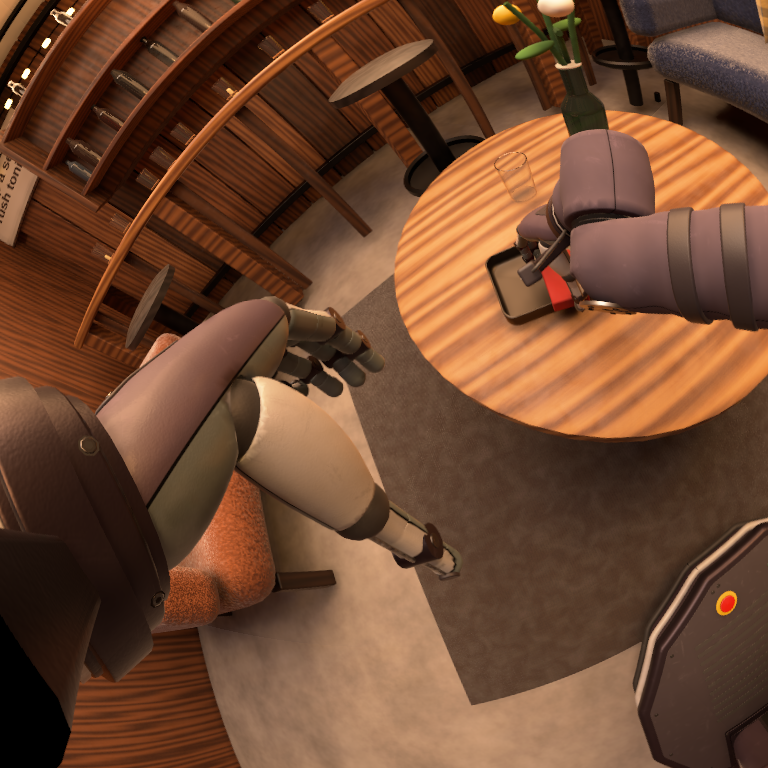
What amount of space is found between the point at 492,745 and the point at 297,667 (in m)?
0.808

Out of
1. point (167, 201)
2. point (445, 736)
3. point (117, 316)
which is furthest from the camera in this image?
point (117, 316)

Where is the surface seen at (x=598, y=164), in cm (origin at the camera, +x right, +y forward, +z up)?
(14.5, 16.0, 14.8)

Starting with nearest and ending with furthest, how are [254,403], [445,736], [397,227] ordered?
[254,403] → [445,736] → [397,227]

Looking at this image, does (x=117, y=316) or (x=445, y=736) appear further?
(x=117, y=316)

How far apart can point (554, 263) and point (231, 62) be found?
2464mm

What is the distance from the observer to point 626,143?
146 mm

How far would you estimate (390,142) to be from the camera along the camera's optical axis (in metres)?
1.245

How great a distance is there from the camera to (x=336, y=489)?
91mm

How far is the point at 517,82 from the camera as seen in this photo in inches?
62.65

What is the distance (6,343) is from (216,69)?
2.202 meters

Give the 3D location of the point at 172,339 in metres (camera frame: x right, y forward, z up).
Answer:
(-0.768, 1.044, 0.162)

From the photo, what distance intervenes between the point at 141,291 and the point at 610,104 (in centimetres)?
362.6

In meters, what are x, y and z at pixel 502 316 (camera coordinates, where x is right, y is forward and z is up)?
(0.188, 0.503, 0.107)

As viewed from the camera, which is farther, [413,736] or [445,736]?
[413,736]

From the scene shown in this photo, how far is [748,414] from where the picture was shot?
50.4cm

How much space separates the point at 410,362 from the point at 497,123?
5.316 feet

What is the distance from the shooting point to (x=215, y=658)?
4.035 ft

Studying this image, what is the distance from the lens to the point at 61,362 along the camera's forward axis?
1.545m

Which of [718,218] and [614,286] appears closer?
[718,218]

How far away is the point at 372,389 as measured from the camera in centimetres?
127.9

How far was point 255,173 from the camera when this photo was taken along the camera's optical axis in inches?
78.43

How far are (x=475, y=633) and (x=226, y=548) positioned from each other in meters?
0.731
